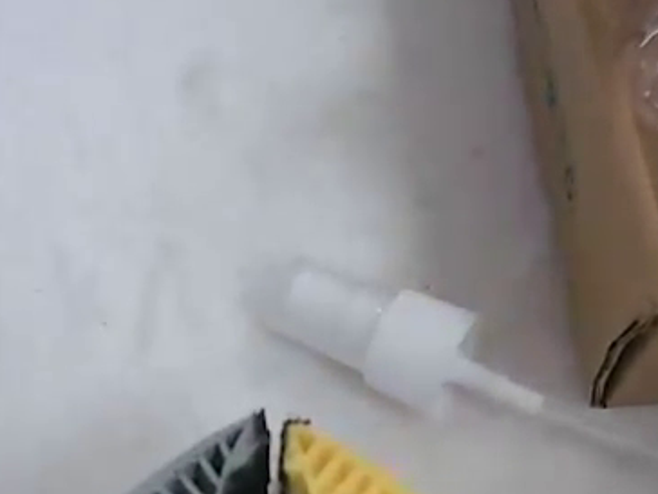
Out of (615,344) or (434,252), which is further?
(434,252)

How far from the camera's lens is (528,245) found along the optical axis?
0.186m

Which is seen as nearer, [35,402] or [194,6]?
[35,402]

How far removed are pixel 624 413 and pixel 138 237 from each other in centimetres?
11.8

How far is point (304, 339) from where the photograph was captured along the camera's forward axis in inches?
7.09

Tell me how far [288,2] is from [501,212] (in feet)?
0.289

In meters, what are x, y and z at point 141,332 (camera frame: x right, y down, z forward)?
(-0.043, 0.020, 0.187)

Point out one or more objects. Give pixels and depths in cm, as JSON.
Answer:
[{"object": "thin dip tube", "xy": [398, 344], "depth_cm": 16.7}]

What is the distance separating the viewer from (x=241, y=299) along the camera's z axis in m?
0.188

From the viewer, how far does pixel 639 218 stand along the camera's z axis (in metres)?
0.134

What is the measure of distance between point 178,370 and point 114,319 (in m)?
0.021

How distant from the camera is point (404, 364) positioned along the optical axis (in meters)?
0.166

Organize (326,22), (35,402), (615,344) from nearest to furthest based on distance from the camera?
(615,344), (35,402), (326,22)

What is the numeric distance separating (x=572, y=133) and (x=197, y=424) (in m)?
0.099

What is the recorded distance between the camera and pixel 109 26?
0.774ft

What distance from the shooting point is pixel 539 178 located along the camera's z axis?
0.194m

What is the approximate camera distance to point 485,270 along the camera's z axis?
184 millimetres

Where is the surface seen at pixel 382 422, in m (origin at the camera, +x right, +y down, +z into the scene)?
(0.011, 0.037, 0.169)
